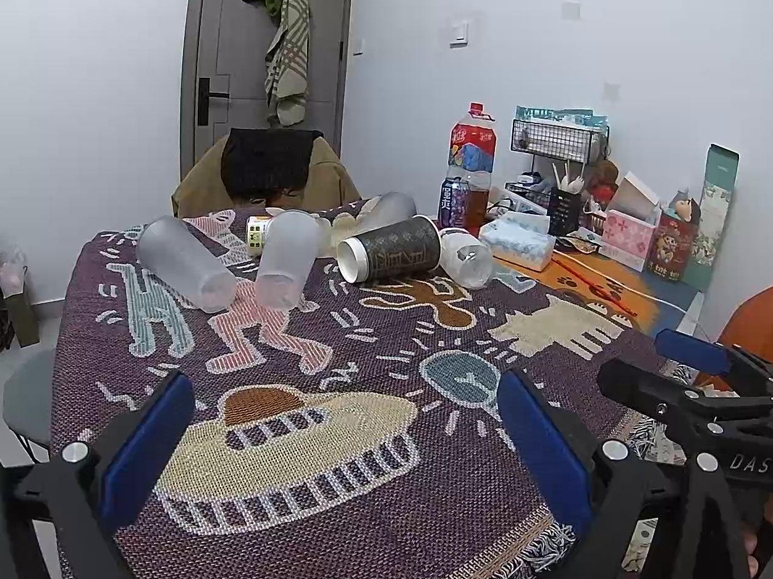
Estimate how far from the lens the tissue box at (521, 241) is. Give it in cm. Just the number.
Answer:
66.2
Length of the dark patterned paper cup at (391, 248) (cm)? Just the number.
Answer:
15.2
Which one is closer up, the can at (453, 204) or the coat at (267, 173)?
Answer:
can
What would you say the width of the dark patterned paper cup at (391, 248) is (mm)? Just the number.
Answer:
76
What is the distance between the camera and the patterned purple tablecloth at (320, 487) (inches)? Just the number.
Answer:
9.1
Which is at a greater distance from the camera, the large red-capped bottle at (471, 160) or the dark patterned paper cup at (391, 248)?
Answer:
large red-capped bottle
